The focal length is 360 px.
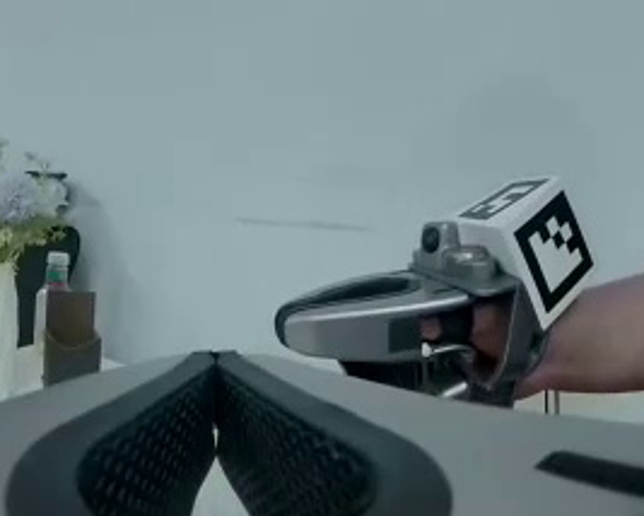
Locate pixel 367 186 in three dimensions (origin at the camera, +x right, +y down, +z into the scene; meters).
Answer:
(0.099, -0.146, 0.778)

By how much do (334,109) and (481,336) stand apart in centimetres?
66.1

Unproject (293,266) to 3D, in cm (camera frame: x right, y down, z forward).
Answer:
(-6.2, 2.0, 82.0)

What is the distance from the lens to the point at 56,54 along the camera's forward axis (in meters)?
0.891

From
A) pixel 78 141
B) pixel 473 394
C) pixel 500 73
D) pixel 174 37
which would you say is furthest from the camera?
pixel 78 141

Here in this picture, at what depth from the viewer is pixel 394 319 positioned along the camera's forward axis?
209 millimetres

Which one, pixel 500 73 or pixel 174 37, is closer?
pixel 500 73

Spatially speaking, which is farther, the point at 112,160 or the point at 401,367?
the point at 112,160

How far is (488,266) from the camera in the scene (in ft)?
0.731

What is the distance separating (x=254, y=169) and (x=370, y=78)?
333 mm

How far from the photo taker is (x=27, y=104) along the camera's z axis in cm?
93.0

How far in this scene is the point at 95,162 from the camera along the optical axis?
892 mm

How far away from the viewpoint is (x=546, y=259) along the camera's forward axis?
0.210 metres

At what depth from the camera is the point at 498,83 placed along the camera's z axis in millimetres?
712

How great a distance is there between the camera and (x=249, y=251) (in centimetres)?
83.4

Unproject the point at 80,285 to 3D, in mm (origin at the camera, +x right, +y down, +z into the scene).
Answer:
(-697, 111, 934)

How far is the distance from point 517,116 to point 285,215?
532mm

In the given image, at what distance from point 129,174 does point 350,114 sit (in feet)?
1.989

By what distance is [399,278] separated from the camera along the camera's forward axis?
27.1 cm

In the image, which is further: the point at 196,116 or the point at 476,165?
the point at 196,116

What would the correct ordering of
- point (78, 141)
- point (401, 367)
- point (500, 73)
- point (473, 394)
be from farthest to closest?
point (78, 141) > point (500, 73) > point (401, 367) > point (473, 394)

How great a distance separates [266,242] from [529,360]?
2.179 feet

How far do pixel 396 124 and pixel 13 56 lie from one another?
4.709 ft
